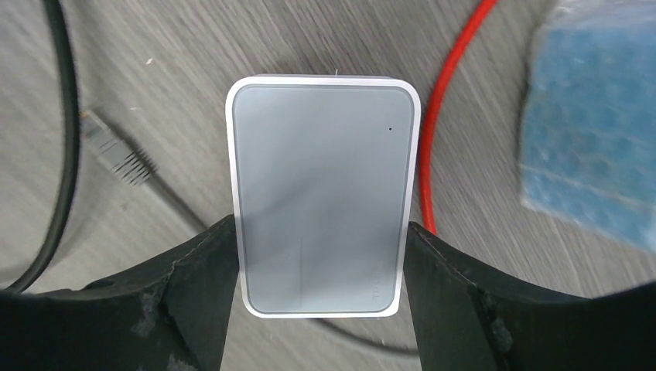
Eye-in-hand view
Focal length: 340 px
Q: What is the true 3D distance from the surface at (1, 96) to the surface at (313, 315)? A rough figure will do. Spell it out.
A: eighteen centimetres
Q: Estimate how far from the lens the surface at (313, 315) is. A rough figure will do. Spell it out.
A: fifteen centimetres
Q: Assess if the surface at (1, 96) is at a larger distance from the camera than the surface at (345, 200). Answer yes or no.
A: yes
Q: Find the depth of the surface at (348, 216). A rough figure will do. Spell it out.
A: thirteen centimetres
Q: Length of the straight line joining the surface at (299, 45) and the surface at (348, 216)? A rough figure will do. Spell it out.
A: eight centimetres
